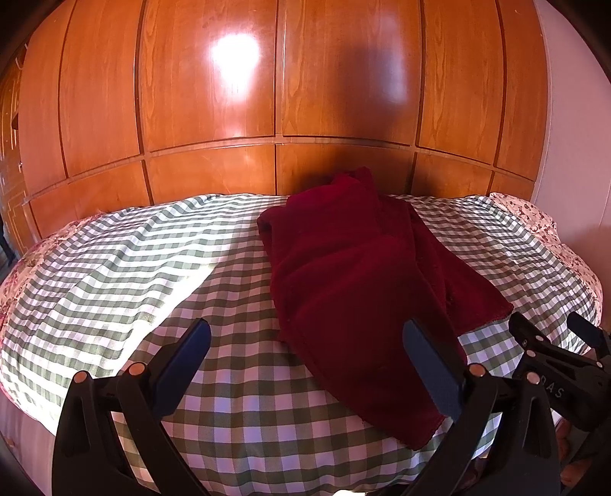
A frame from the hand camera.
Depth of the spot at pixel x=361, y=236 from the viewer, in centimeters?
around 29.4 cm
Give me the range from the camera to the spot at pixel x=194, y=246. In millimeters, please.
around 364 mm
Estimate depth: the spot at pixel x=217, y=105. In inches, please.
around 18.7 in
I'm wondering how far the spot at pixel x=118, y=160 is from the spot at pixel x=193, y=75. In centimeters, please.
around 32.9 cm
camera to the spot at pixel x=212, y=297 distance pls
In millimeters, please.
around 275 mm
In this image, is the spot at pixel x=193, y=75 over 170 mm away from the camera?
yes
